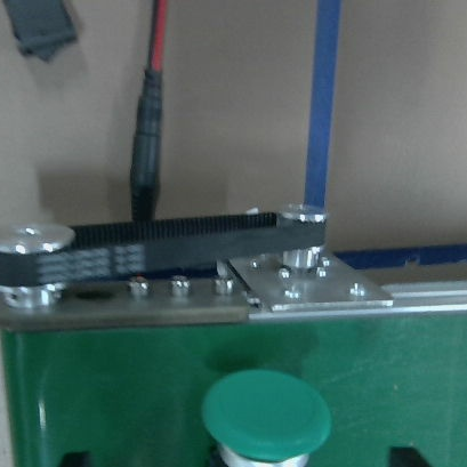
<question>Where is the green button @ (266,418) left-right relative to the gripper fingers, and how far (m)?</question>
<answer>right 0.009m</answer>
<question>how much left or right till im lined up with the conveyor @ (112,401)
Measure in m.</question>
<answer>left 0.040m</answer>
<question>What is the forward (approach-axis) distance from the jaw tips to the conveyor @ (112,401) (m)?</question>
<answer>about 0.016m</answer>
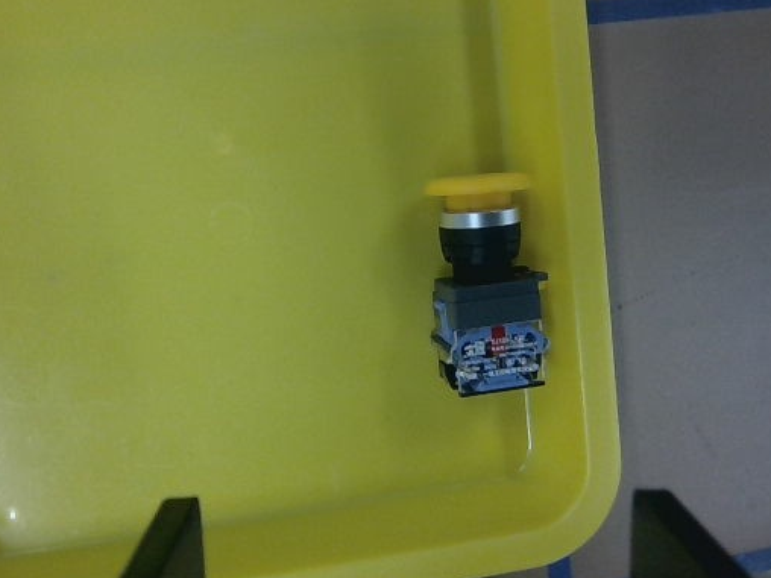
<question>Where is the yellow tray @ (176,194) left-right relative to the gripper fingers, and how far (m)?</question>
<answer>left 0.079m</answer>
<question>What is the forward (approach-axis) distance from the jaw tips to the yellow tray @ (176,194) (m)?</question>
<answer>about 0.106m</answer>
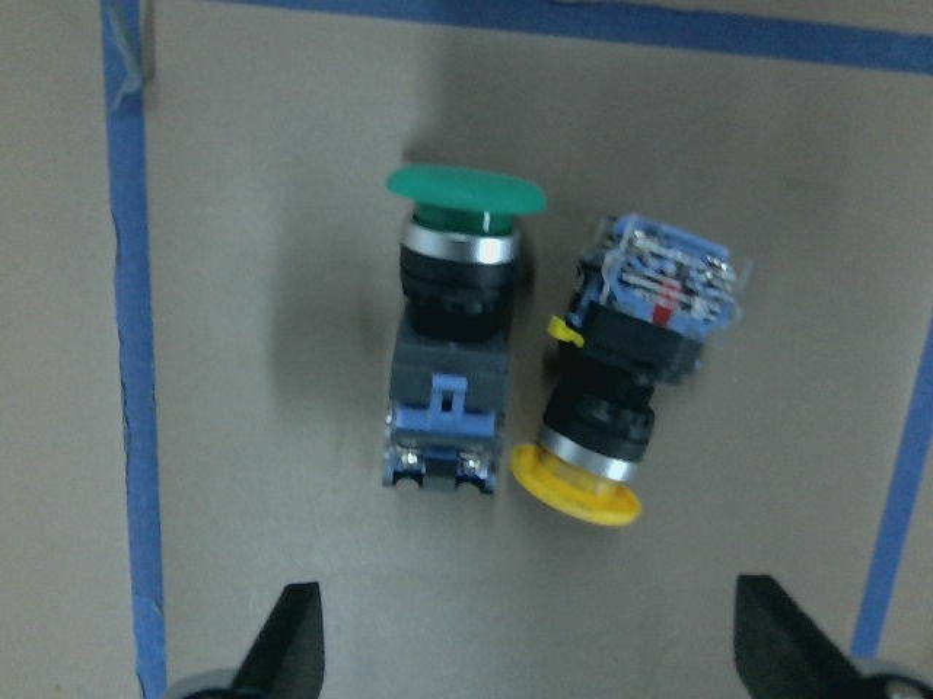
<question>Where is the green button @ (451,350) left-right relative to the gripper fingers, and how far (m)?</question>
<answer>left 0.018m</answer>
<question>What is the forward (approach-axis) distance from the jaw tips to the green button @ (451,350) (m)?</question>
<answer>about 0.027m</answer>
